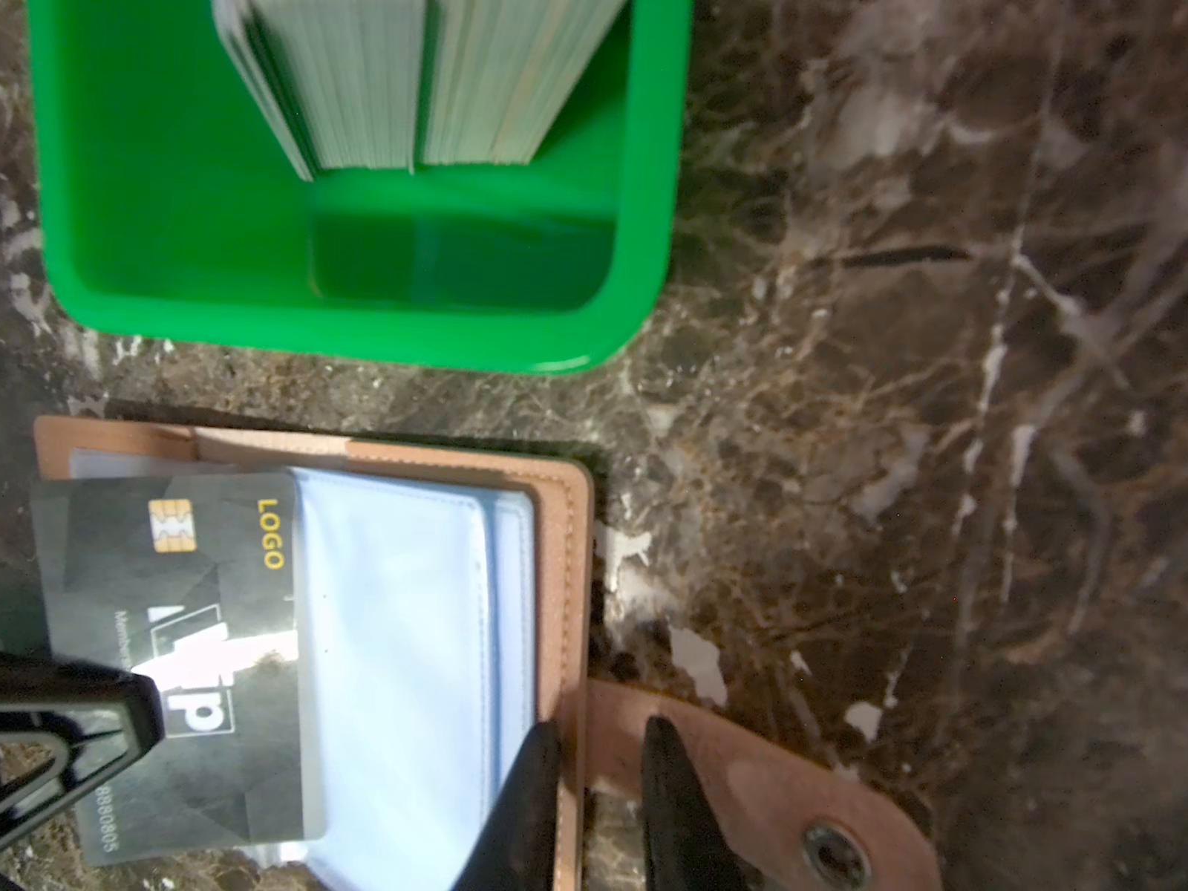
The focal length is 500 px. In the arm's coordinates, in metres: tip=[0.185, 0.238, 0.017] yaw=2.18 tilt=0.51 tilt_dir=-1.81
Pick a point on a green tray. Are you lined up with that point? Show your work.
Green tray: pixel (460, 267)
Going straight down, the gripper lands at: (600, 730)
Gap right in the picture ≈ -0.028 m
Gap up in the picture ≈ 0.085 m
Picture right, in the arm's axes = (cos(yaw), sin(yaw)) = (cos(2.18), sin(2.18)) = (-0.572, 0.820)
Picture up, in the arm's axes = (-sin(yaw), cos(yaw)) = (-0.820, -0.572)
Move = gap right × picture right + gap up × picture up = -0.028 × (-0.572, 0.820) + 0.085 × (-0.820, -0.572) = (-0.054, -0.072) m
New position = tip + move = (0.185, 0.238) + (-0.054, -0.072) = (0.131, 0.166) m
Length of the move = √((-0.054)² + (-0.072)²) = 0.090 m
Lined up (within 0.02 m)? 0.090 ≥ 0.02, so no
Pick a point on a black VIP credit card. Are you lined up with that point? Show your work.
Black VIP credit card: pixel (163, 558)
Going straight down, the gripper lands at: (600, 730)
Gap right in the picture ≈ -0.098 m
Gap up in the picture ≈ 0.028 m
Picture right, in the arm's axes = (cos(yaw), sin(yaw)) = (cos(2.18), sin(2.18)) = (-0.572, 0.820)
Picture up, in the arm's axes = (-sin(yaw), cos(yaw)) = (-0.820, -0.572)
Move = gap right × picture right + gap up × picture up = -0.098 × (-0.572, 0.820) + 0.028 × (-0.820, -0.572) = (0.033, -0.096) m
New position = tip + move = (0.185, 0.238) + (0.033, -0.096) = (0.218, 0.142) m
Length of the move = √(0.033² + (-0.096)²) = 0.102 m
Lined up (within 0.02 m)? 0.102 ≥ 0.02, so no
